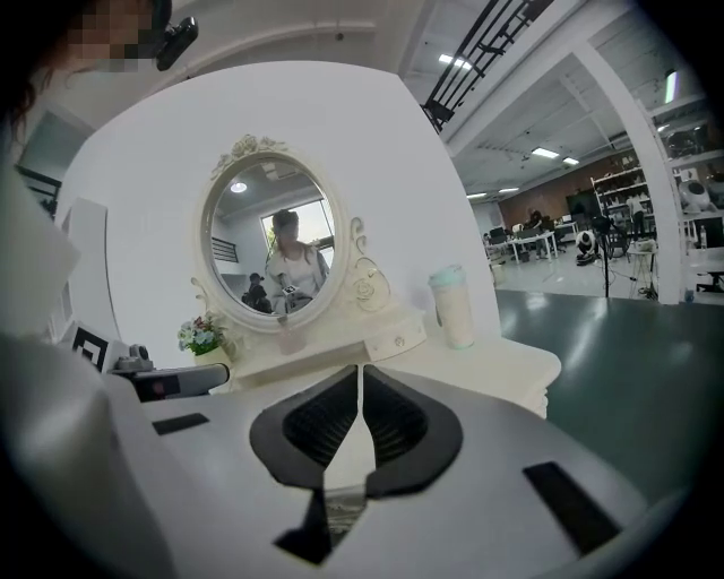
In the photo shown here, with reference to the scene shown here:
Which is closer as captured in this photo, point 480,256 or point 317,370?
point 317,370

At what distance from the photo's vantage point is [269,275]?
517 mm

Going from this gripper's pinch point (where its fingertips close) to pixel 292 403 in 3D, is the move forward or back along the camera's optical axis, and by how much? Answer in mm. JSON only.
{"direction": "back", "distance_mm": 43}

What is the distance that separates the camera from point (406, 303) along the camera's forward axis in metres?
0.564

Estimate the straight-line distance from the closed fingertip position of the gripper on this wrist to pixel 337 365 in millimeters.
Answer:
385

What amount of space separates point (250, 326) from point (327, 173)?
1.787 feet

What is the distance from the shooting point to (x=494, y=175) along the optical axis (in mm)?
3145

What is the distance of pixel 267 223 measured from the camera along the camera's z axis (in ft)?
1.690

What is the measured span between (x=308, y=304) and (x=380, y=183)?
1.563 feet

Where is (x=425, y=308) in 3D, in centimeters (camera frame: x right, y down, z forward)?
(22.9, 8.7, 59.5)

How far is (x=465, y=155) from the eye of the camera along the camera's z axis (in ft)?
7.455

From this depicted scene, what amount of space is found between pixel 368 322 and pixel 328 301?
13.5 centimetres

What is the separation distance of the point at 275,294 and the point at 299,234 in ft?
0.692

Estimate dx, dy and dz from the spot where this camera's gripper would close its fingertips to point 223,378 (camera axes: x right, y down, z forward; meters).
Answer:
(-0.157, 0.058, 0.046)

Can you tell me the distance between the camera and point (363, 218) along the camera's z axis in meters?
0.536

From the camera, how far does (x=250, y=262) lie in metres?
0.505

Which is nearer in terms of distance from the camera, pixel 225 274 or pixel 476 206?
pixel 225 274

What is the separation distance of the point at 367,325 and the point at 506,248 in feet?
19.118

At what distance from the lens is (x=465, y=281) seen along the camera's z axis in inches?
13.18

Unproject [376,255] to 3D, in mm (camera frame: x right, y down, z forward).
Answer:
(43, -95, 547)

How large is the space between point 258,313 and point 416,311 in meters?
0.487

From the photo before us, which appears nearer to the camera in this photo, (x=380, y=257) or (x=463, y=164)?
(x=380, y=257)

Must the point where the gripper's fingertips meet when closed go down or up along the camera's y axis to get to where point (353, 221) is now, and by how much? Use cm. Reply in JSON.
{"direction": "up", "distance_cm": 24.8}

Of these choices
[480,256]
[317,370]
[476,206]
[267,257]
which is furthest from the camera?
[476,206]

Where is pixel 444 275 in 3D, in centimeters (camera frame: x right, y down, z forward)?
(17.0, -1.9, 33.7)

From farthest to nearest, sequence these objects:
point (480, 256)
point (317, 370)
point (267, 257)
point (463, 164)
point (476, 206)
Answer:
point (476, 206), point (463, 164), point (480, 256), point (267, 257), point (317, 370)

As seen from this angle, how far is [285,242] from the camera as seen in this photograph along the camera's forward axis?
0.526 metres
